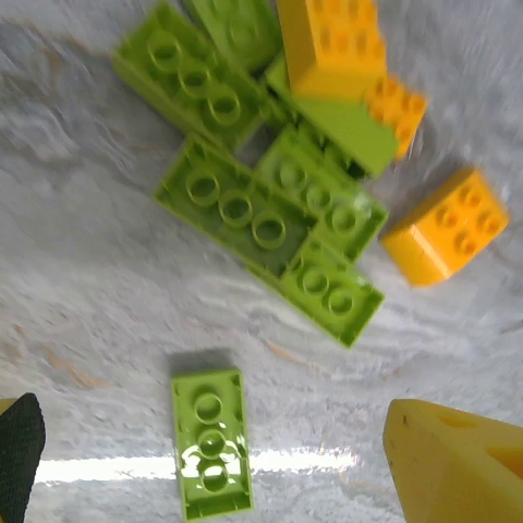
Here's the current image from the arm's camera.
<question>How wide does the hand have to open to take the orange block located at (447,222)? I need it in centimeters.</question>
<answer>Just about 3.5 centimeters.</answer>
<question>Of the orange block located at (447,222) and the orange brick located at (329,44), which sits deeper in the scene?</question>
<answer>The more distant is the orange block.</answer>
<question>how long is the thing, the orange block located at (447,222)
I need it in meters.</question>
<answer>Around 0.057 meters long.</answer>
